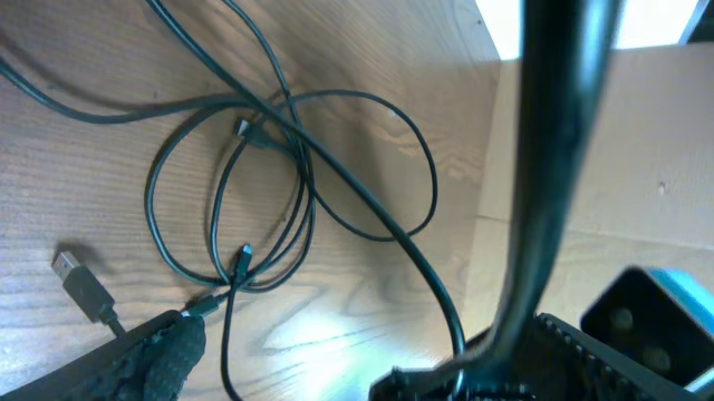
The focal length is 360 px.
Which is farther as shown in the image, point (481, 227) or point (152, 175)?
point (481, 227)

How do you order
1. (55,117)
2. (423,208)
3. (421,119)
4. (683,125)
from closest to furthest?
1. (55,117)
2. (421,119)
3. (423,208)
4. (683,125)

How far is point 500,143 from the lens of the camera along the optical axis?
0.93 m

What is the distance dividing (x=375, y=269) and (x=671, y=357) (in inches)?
15.34

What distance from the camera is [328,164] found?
375 mm

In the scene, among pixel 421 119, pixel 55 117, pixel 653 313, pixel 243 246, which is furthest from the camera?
pixel 421 119

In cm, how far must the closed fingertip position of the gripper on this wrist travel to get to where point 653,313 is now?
11.7

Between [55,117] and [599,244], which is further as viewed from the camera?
[599,244]

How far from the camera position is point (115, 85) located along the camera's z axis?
0.20 meters

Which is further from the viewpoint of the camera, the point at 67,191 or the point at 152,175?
the point at 152,175

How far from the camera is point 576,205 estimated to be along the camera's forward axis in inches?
32.35

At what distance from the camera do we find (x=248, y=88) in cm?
28.1

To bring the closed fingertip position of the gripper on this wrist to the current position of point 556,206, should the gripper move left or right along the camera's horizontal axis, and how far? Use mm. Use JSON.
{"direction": "right", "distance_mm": 33}

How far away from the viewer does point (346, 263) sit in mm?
438

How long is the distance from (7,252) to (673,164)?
99.5 centimetres

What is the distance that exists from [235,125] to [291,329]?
0.688 ft

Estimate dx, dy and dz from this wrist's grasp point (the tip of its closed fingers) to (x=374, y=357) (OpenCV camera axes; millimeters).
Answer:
(22, 198, 444)

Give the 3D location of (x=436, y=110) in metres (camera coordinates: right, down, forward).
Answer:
(0.131, -0.156, 0.621)

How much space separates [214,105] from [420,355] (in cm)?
63.9

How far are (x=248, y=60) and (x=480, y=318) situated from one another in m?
0.84

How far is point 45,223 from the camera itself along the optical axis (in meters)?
0.18

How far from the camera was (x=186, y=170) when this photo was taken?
24.6 centimetres

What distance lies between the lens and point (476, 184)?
35.66 inches

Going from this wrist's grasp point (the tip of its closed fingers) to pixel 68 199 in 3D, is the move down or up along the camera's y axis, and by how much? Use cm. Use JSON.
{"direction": "up", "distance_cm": 3.5}

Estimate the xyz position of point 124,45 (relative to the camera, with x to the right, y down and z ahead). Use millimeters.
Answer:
(-134, -89, 203)

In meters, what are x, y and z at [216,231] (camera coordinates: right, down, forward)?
(-0.108, 0.022, 0.274)

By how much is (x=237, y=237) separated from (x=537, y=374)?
248mm
